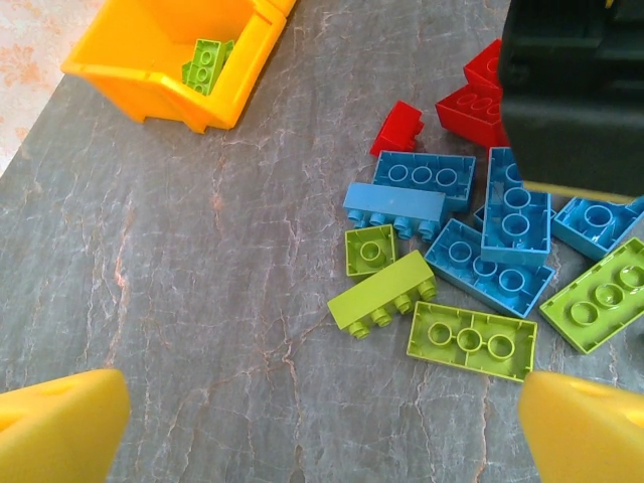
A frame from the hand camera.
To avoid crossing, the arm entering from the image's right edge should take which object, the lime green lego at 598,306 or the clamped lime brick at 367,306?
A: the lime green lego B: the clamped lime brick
A
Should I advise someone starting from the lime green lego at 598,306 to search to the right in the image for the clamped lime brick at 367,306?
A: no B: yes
A
